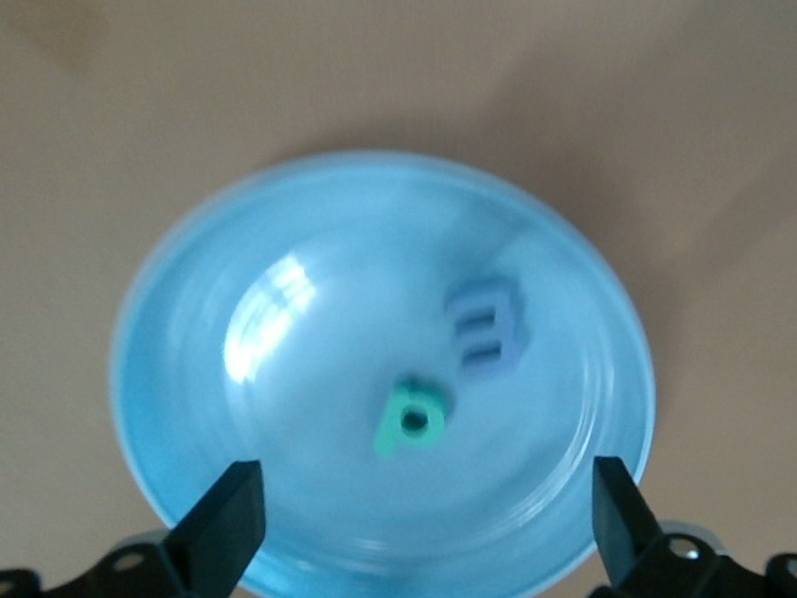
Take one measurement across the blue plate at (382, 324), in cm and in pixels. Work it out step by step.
Real size ≈ 19.2 cm
Edges: (113, 375), (652, 375)
Size in pixels = 652 - 113 = 539 px
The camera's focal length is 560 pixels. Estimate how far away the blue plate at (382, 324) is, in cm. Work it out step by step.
Depth = focal length · real size / size in pixels = 560 · 19.2 / 539 = 19.9 cm
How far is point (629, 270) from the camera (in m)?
0.209
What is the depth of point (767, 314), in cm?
21.4
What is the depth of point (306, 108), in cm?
19.1
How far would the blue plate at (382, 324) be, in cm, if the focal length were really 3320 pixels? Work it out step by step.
Depth = focal length · real size / size in pixels = 3320 · 19.2 / 539 = 118.3 cm
